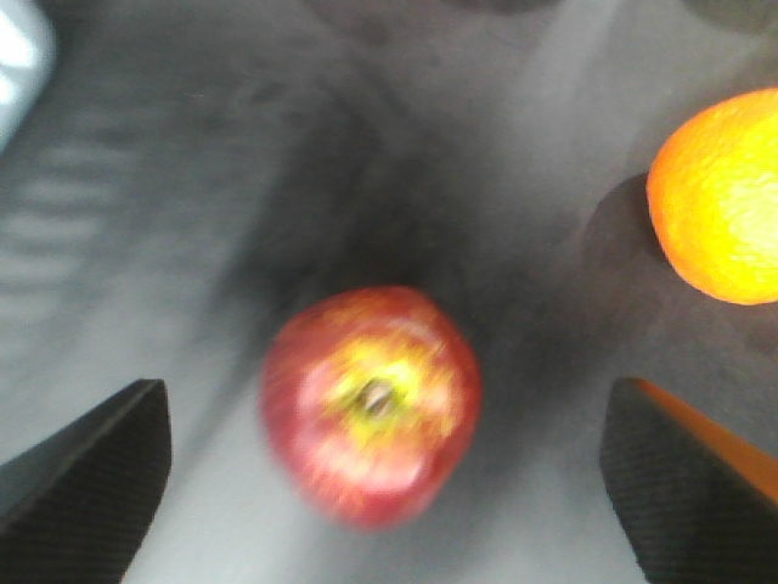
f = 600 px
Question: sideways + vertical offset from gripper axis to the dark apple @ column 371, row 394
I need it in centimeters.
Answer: left 0.5 cm; down 2.3 cm

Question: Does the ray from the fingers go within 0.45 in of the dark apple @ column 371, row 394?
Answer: no

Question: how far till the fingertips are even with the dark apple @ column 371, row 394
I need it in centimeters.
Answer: 4.6 cm

